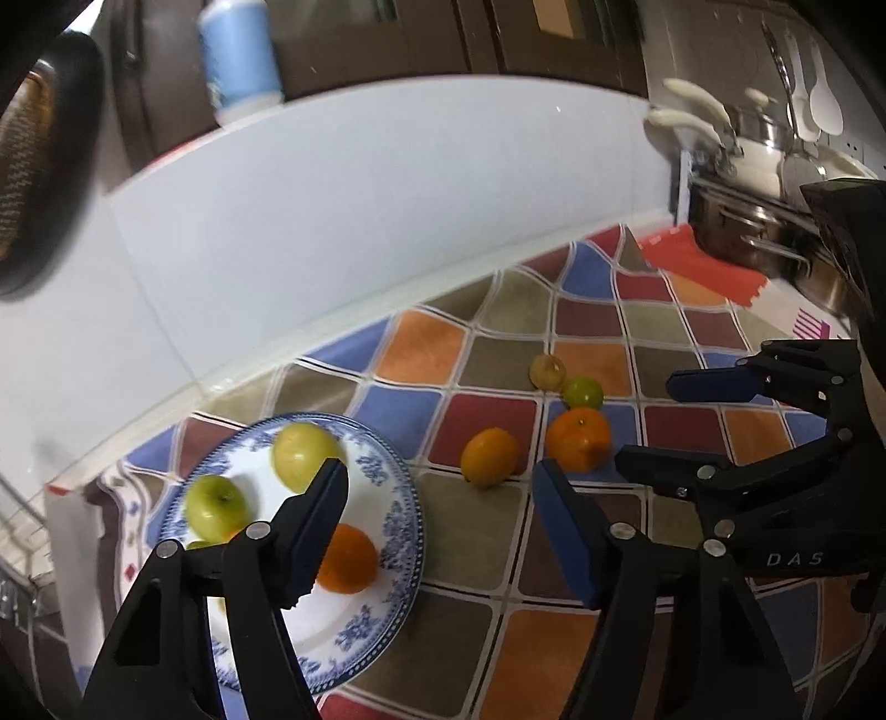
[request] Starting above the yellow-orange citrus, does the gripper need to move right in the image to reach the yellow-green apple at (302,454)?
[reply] No.
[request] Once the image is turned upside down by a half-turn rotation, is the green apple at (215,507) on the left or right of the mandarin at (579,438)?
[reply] Right.
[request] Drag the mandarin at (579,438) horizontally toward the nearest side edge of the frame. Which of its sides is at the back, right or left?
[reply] Left.
